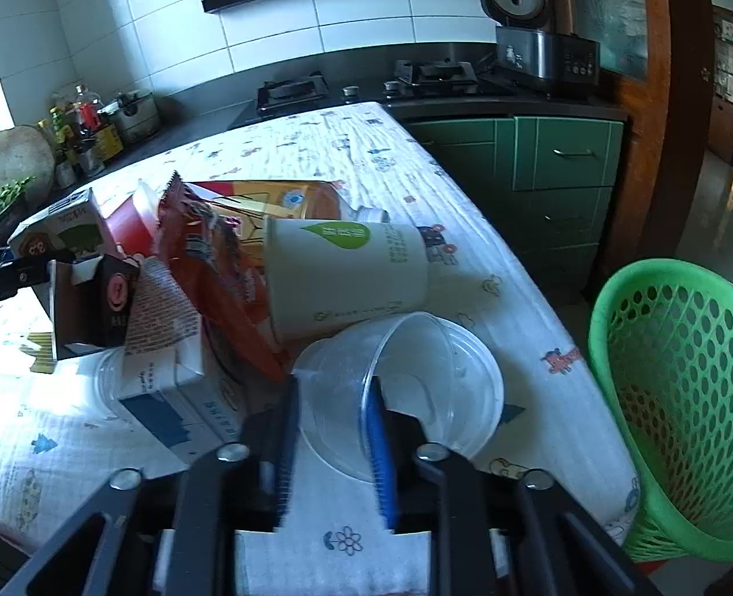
1. Camera distance of the point at (469, 34)? A rough figure will do.
989 millimeters
2. What is the direct line distance between the point at (403, 586) and the point at (246, 242)? A rough figure will do.
219 millimeters
3. distance camera the point at (246, 242)
A rough figure will do.
229 millimeters
4. What's the distance to the point at (403, 586) from the camera position? A rough figure will do.
108 millimeters
5. Depth to the point at (539, 165), please. A rough figure will do.
814 millimeters
